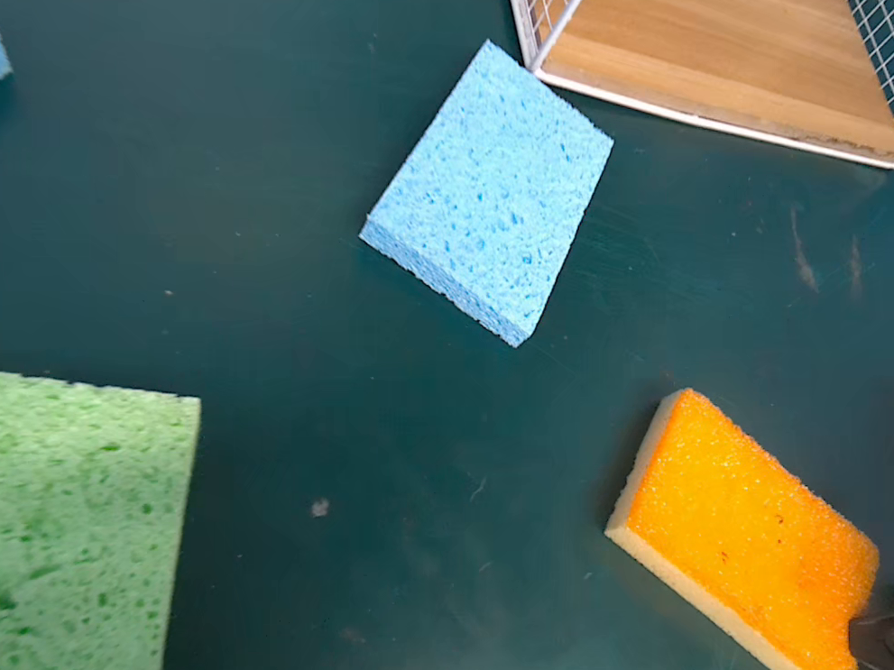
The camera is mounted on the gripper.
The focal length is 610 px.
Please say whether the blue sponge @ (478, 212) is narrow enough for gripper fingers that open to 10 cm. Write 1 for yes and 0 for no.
1
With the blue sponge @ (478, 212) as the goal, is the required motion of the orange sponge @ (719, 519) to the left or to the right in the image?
left
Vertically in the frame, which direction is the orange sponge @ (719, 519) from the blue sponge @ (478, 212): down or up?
down
